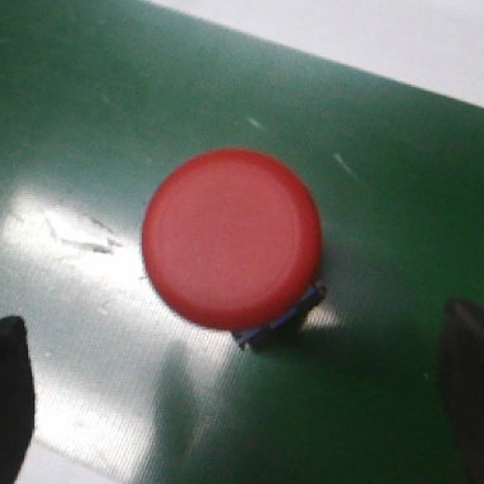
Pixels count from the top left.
What is the lateral distance, with direction, from the gripper tips to the red button at 230,231 in mm? Use signs: + is right.

-3

How much reach is still needed along the approach axis to get level with the red button at 230,231 in mm?

8

